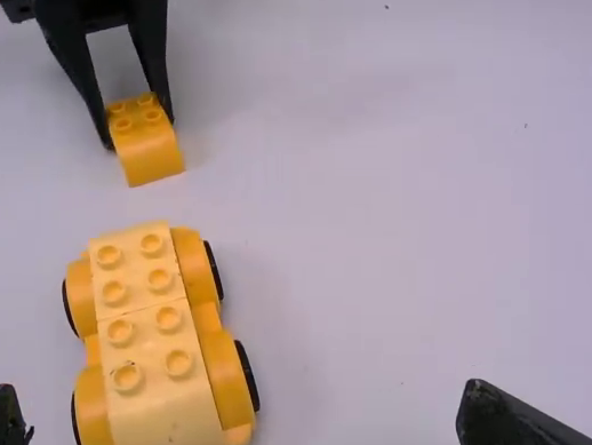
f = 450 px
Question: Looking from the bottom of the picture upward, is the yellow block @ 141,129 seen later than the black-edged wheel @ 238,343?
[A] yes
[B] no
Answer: A

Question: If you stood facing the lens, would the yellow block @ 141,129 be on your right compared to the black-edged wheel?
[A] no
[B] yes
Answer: B

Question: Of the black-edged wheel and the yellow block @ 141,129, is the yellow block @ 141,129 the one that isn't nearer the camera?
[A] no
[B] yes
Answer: B

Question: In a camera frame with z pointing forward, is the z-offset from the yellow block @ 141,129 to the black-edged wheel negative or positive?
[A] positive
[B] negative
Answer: B

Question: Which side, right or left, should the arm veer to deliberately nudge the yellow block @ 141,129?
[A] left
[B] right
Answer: A

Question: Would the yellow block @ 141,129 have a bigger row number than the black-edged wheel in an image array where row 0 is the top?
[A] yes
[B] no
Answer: B

